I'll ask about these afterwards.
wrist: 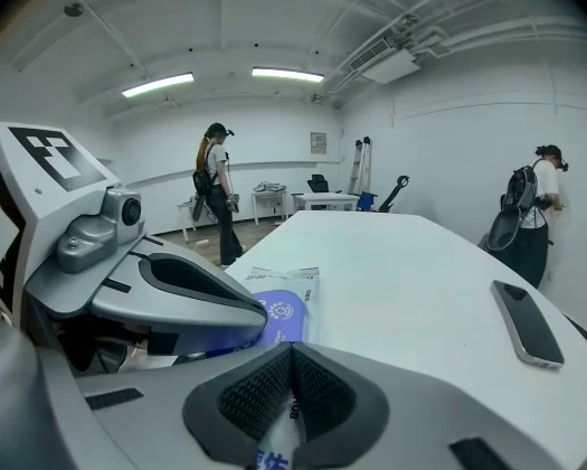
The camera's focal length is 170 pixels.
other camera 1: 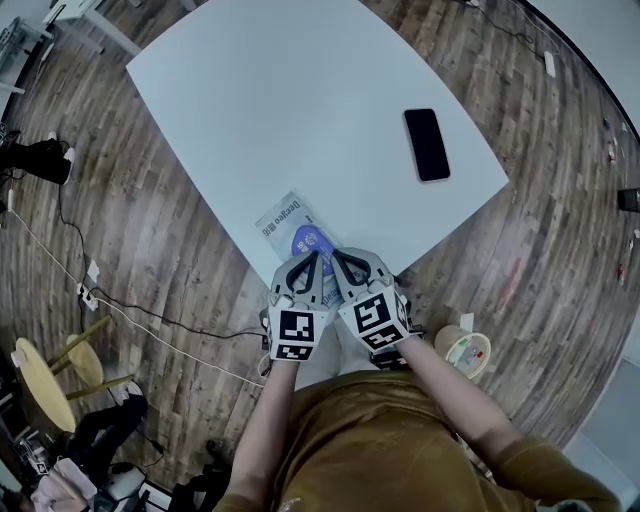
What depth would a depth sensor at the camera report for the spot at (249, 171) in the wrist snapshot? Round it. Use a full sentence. The scene depth at the spot at (249, 171) in the wrist snapshot is 386 cm.
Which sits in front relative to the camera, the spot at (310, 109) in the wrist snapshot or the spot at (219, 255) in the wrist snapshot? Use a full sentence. Depth-wise, of the spot at (310, 109) in the wrist snapshot and the spot at (219, 255) in the wrist snapshot, the nearer is the spot at (219, 255) in the wrist snapshot.
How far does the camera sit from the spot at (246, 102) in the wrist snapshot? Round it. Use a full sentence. The spot at (246, 102) in the wrist snapshot sits 334 cm from the camera.
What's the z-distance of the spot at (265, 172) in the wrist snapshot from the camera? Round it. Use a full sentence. The spot at (265, 172) in the wrist snapshot appears at a camera distance of 398 cm.
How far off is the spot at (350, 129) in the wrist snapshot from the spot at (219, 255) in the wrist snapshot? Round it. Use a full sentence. Going straight from the spot at (219, 255) in the wrist snapshot to the spot at (350, 129) in the wrist snapshot covers 412 cm.
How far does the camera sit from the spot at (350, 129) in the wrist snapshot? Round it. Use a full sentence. From where the picture was taken, the spot at (350, 129) in the wrist snapshot is about 380 cm away.
